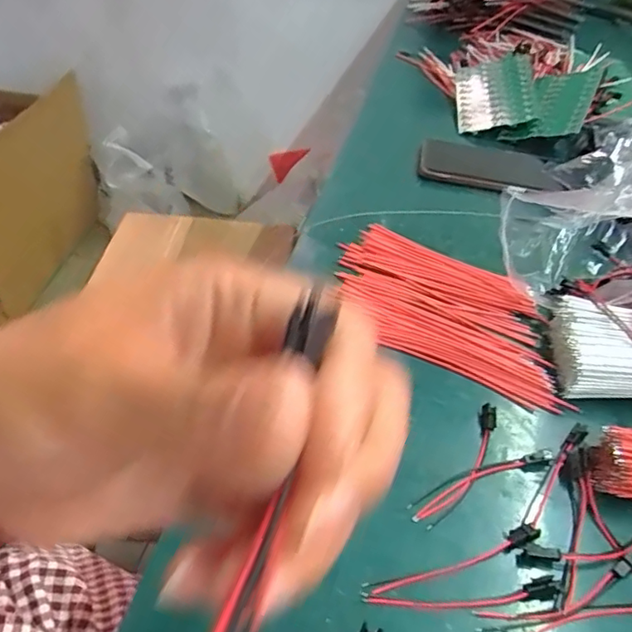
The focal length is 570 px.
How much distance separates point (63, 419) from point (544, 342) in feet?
1.276

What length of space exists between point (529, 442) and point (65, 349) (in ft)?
1.013

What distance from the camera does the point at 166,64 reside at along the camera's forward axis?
1.463m

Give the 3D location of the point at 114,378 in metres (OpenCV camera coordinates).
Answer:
(-0.041, 0.013, 0.116)

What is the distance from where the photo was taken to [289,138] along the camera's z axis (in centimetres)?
143.3

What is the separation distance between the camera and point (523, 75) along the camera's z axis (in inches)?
26.86

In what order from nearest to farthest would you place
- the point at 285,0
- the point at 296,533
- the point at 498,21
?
the point at 296,533 → the point at 498,21 → the point at 285,0

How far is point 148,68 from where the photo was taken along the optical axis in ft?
4.883

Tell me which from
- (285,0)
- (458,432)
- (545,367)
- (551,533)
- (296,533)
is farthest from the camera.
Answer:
(285,0)

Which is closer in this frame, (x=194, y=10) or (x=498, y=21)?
(x=498, y=21)

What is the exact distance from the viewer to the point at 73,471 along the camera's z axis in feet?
0.403

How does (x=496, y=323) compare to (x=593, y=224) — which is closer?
(x=496, y=323)

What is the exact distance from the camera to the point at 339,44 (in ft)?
3.793

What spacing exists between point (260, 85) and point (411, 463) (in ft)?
4.068

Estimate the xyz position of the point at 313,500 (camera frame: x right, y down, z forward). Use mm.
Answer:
(-1, 33, 100)

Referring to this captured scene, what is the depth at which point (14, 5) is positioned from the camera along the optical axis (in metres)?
1.486

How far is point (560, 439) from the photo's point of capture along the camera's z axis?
1.178 ft

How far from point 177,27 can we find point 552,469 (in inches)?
55.53

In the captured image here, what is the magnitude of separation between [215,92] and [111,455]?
1477mm

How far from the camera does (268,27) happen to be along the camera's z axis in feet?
4.102

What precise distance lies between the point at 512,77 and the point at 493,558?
22.66 inches

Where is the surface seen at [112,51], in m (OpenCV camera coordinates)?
(-0.539, -0.699, 1.496)

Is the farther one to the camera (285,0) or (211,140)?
(211,140)
